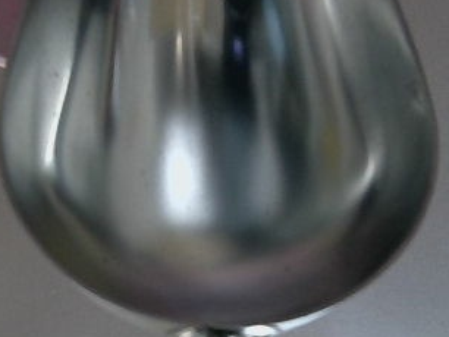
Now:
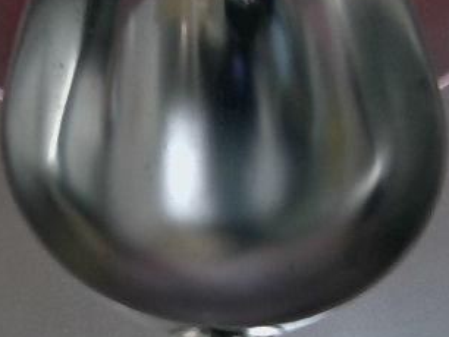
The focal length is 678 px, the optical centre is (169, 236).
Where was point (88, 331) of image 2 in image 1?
[75, 292]
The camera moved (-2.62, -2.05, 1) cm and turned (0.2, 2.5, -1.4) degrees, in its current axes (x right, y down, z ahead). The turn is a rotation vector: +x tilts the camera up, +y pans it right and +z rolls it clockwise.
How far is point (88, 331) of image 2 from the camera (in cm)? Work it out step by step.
Match in image 1: (75, 292)
Lens distortion: small
With the camera's turn undone = (75, 292) rotated by (-0.2, -2.5, 1.4) degrees = (43, 292)
Shift in x = 43 - 88 = -45 px
Pixels from centre = 43 - 169 = -126 px
Depth = (focal length · move right - pixels from centre · move ahead) / shift = (678 · (-2.62) - (-126) · 1) / (-45) = (-1776.36 - (-126)) / (-45) = -1650.36 / (-45) = 36.7 cm
